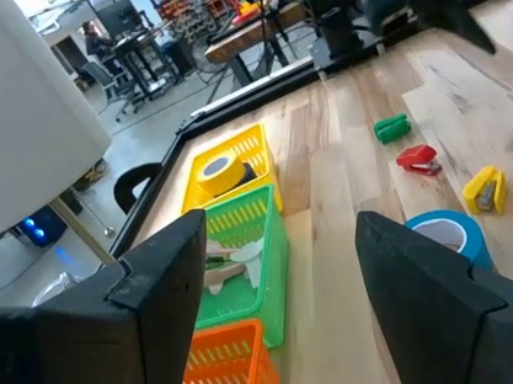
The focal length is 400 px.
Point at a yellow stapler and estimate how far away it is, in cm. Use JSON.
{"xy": [484, 191], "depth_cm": 30.5}
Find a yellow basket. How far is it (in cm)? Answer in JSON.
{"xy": [247, 144], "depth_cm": 55.1}
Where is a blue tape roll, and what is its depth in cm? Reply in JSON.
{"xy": [450, 228], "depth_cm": 28.2}
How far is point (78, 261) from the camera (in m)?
2.79
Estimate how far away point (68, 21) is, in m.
4.31
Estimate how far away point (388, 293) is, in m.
0.09
